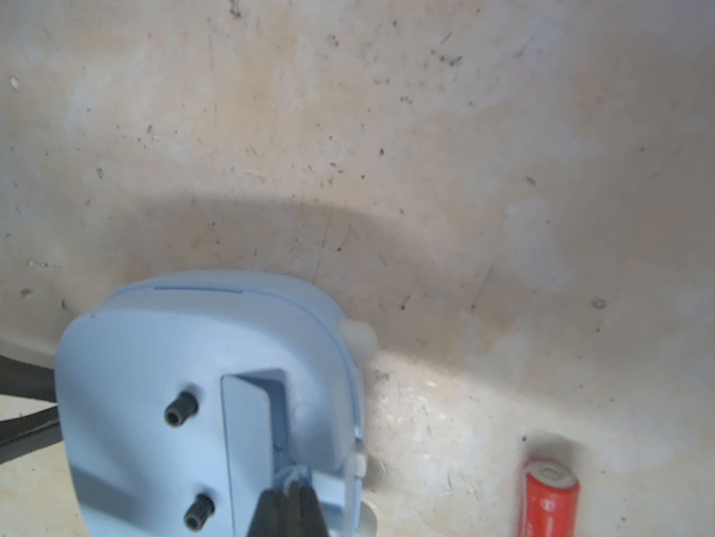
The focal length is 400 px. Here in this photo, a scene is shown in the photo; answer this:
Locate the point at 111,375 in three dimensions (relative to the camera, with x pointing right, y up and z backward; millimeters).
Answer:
(-69, -28, -103)

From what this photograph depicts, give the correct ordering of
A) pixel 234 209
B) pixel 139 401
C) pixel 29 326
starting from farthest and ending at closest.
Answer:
pixel 29 326 > pixel 234 209 > pixel 139 401

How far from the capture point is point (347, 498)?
103mm

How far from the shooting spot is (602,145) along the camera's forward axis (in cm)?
11.0

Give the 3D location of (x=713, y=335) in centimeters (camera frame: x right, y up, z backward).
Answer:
(8.6, -1.5, -11.7)

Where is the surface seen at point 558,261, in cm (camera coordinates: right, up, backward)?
(5.1, 0.2, -11.8)

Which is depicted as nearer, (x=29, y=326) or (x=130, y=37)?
(x=130, y=37)

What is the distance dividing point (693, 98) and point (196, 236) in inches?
5.32

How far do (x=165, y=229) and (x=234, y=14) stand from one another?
68mm

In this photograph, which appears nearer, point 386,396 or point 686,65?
point 686,65

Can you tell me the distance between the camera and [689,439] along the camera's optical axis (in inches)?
4.90

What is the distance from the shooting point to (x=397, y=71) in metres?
0.111

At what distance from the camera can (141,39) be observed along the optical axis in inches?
4.65

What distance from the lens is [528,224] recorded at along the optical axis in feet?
0.383

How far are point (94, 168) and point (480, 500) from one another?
0.553 ft

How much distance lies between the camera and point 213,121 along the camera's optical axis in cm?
12.1

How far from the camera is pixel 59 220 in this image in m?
0.139

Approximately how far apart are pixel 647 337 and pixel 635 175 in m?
0.039

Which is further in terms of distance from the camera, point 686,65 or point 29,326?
point 29,326

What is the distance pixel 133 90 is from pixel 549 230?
0.131 metres

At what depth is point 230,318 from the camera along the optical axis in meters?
0.094

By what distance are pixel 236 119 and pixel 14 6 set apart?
0.301 feet

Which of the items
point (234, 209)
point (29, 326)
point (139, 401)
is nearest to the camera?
point (139, 401)
